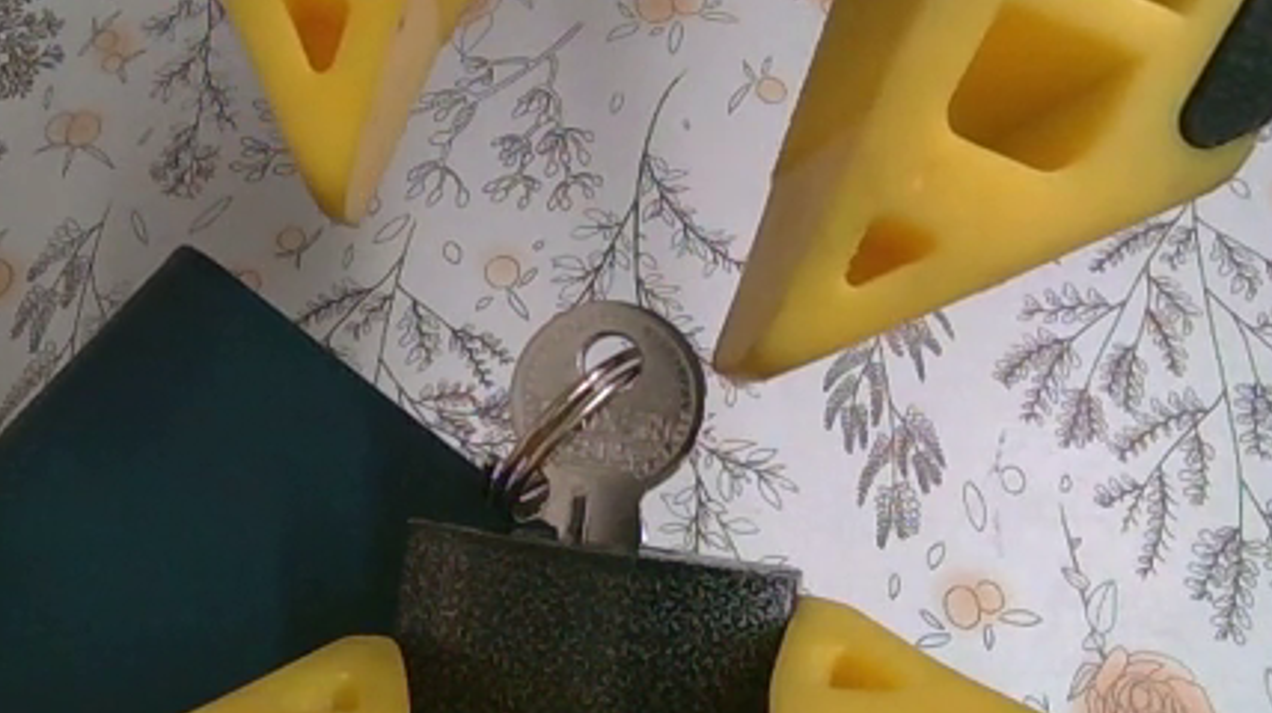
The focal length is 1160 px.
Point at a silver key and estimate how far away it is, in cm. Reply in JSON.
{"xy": [631, 444], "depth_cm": 9.6}
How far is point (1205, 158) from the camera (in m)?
0.081
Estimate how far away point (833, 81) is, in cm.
10.1
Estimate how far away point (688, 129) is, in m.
0.308
